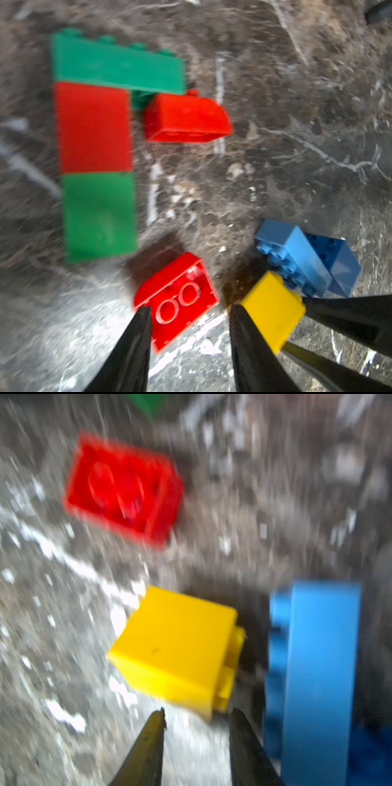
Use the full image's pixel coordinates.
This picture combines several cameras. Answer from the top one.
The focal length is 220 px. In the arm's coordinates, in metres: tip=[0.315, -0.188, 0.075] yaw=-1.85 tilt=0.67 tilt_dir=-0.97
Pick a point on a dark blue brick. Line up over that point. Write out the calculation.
Dark blue brick: pixel (336, 262)
Spot straight below the gripper: (156, 282)
Offset right in the picture ≈ 0.155 m
Offset up in the picture ≈ -0.005 m (measured parallel to the ground, though from here the point appears above the landing spot)
Picture right, in the arm's axes = (cos(yaw), sin(yaw)) = (cos(-1.85), sin(-1.85)) = (-0.276, -0.961)
Picture up, in the arm's axes = (-sin(yaw), cos(yaw)) = (0.961, -0.276)
Move = offset right × picture right + offset up × picture up = 0.155 × (-0.276, -0.961) + (-0.005) × (0.961, -0.276) = (-0.048, -0.148) m
Target = tip + move = (0.315, -0.188) + (-0.048, -0.148) = (0.267, -0.336) m
Distance to move = √((-0.048)² + (-0.148)²) = 0.156 m
Lined up already (within 0.02 m)? 0.156 ≥ 0.02, so no
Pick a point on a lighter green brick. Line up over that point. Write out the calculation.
Lighter green brick: pixel (101, 215)
Spot straight below the gripper: (156, 282)
Offset right in the picture ≈ -0.033 m
Offset up in the picture ≈ 0.039 m
Picture right, in the arm's axes = (cos(yaw), sin(yaw)) = (cos(-1.85), sin(-1.85)) = (-0.276, -0.961)
Picture up, in the arm's axes = (-sin(yaw), cos(yaw)) = (0.961, -0.276)
Move = offset right × picture right + offset up × picture up = -0.033 × (-0.276, -0.961) + 0.039 × (0.961, -0.276) = (0.047, 0.021) m
Target = tip + move = (0.315, -0.188) + (0.047, 0.021) = (0.362, -0.167) m
Distance to move = √(0.047² + 0.021²) = 0.051 m
Lined up already (within 0.02 m)? 0.051 ≥ 0.02, so no
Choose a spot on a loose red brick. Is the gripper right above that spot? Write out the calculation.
Loose red brick: pixel (178, 302)
Spot straight below the gripper: (156, 282)
Offset right in the picture ≈ 0.013 m
Offset up in the picture ≈ -0.014 m
Picture right, in the arm's axes = (cos(yaw), sin(yaw)) = (cos(-1.85), sin(-1.85)) = (-0.276, -0.961)
Picture up, in the arm's axes = (-sin(yaw), cos(yaw)) = (0.961, -0.276)
Move = offset right × picture right + offset up × picture up = 0.013 × (-0.276, -0.961) + (-0.014) × (0.961, -0.276) = (-0.017, -0.009) m
Target = tip + move = (0.315, -0.188) + (-0.017, -0.009) = (0.298, -0.197) m
Distance to move = √((-0.017)² + (-0.009)²) = 0.019 m
Lined up (within 0.02 m)? 0.019 < 0.02, so yes
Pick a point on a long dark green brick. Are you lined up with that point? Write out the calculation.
Long dark green brick: pixel (117, 65)
Spot straight below the gripper: (156, 282)
Offset right in the picture ≈ -0.027 m
Offset up in the picture ≈ 0.108 m
Picture right, in the arm's axes = (cos(yaw), sin(yaw)) = (cos(-1.85), sin(-1.85)) = (-0.276, -0.961)
Picture up, in the arm's axes = (-sin(yaw), cos(yaw)) = (0.961, -0.276)
Move = offset right × picture right + offset up × picture up = -0.027 × (-0.276, -0.961) + 0.108 × (0.961, -0.276) = (0.111, -0.004) m
Target = tip + move = (0.315, -0.188) + (0.111, -0.004) = (0.426, -0.192) m
Distance to move = √(0.111² + (-0.004)²) = 0.111 m
Lined up (within 0.02 m)? 0.111 ≥ 0.02, so no
